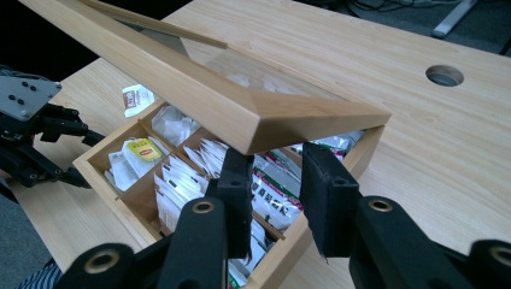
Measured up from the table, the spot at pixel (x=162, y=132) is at 5.8 cm.
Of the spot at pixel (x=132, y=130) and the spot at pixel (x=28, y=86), the spot at pixel (x=28, y=86) is higher.
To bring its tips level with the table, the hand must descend 18.4 cm.
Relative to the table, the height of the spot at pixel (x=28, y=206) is 0.0 cm.
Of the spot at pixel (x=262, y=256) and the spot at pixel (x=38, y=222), the spot at pixel (x=38, y=222) is lower.
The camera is 28.0 cm above the table.
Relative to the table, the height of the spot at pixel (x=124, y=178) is 5.6 cm.
